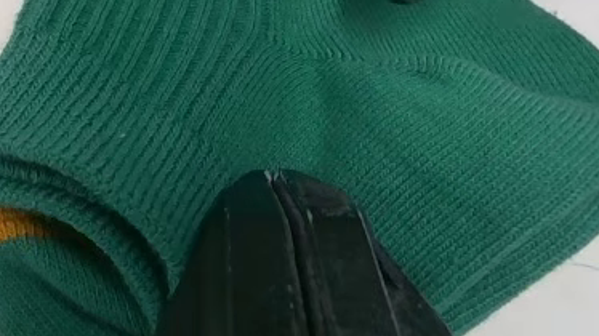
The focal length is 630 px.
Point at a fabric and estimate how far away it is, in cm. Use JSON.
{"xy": [209, 34], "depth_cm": 10.3}
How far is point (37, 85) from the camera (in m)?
0.087
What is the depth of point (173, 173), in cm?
8.8
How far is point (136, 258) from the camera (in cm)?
8.2
